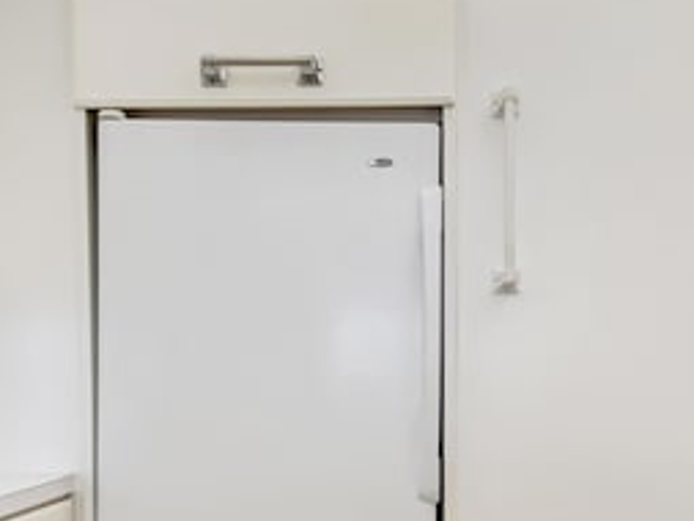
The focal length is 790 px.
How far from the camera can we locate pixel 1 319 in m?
1.78

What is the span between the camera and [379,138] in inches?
67.1

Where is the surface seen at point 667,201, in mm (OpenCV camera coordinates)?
(688, -118, 1698)

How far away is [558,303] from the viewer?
1.68 meters

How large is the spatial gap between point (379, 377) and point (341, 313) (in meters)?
0.15

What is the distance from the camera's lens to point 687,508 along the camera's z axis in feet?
5.20

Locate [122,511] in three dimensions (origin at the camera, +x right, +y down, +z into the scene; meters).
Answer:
(-0.47, 0.53, 1.63)

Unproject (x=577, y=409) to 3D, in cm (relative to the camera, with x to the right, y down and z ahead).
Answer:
(49, 32, 164)

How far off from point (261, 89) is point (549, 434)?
94 centimetres

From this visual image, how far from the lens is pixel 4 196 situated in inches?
71.2

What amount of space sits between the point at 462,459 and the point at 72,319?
0.90 m

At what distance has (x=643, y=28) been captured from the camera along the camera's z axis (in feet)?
5.76

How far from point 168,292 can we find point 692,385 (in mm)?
1124

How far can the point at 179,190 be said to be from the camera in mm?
1715

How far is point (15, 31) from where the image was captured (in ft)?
6.08

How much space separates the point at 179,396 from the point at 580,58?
3.64ft

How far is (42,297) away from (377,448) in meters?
0.80

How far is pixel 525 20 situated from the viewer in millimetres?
1771
